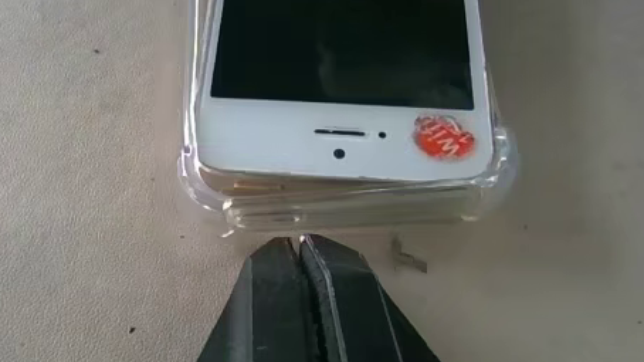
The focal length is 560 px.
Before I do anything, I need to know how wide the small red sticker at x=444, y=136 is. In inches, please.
I'd say 0.4 inches.
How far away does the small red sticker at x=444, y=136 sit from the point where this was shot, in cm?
Maybe 10.2 centimetres.
